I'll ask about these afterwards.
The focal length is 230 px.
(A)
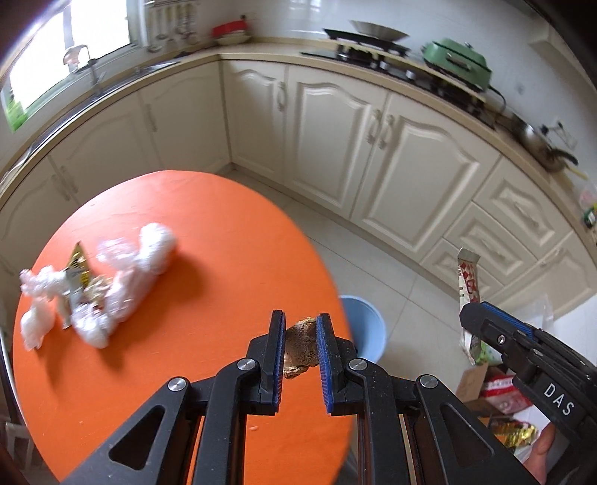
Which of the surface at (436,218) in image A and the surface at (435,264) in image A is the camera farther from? surface at (435,264) in image A
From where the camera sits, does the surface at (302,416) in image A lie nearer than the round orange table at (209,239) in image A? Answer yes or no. yes
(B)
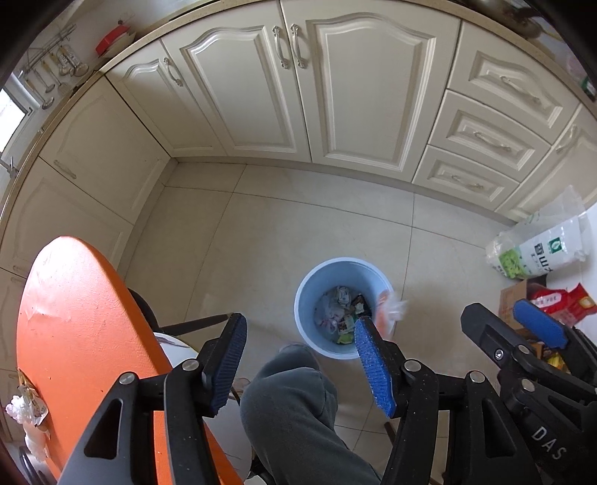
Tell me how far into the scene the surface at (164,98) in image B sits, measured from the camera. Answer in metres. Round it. 0.60
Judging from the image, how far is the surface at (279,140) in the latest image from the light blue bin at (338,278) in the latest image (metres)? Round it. 0.54
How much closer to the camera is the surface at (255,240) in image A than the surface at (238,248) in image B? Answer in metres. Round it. 0.62
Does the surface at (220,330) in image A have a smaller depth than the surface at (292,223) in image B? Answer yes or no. yes
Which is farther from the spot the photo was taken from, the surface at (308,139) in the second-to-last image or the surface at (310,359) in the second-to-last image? surface at (308,139) in the second-to-last image
